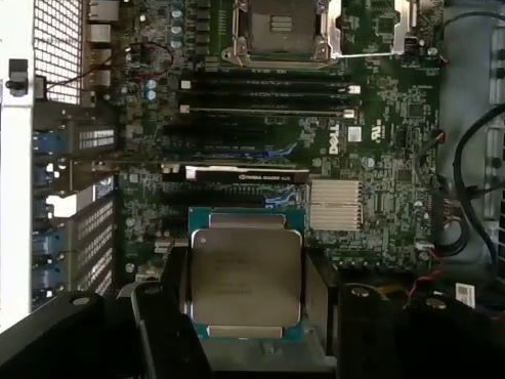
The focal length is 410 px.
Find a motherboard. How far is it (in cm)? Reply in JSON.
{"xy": [274, 58], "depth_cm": 35.6}
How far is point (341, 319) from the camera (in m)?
0.096
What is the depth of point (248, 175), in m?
0.291
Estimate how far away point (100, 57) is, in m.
0.343
